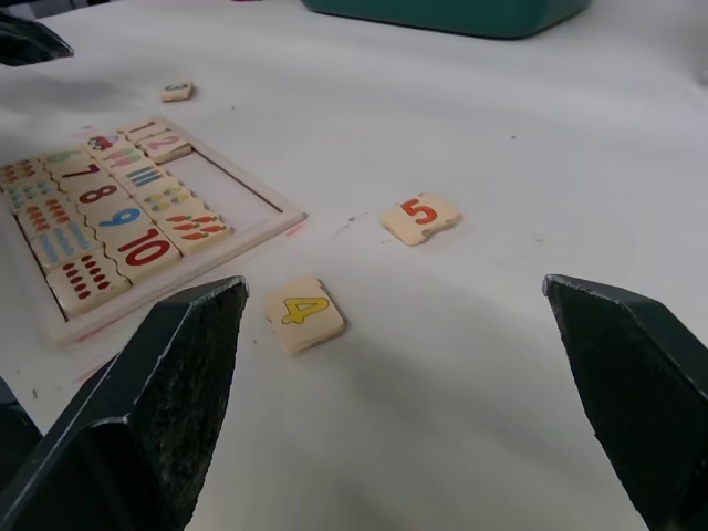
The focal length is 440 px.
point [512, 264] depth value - 198 mm
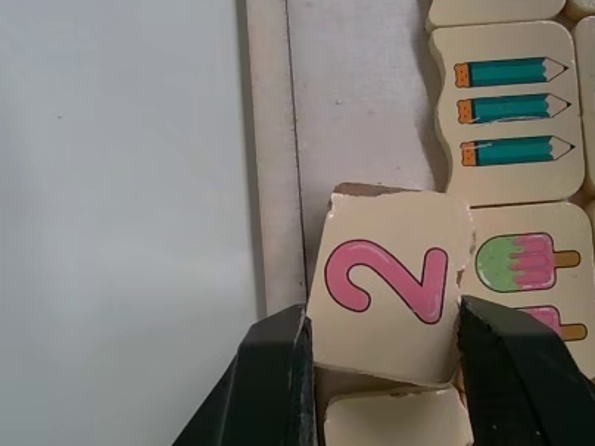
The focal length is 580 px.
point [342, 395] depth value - 111 mm
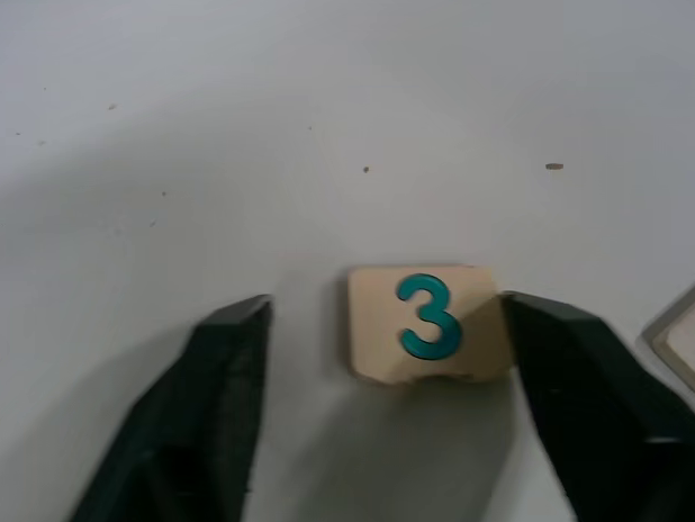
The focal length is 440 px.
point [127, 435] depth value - 62 mm
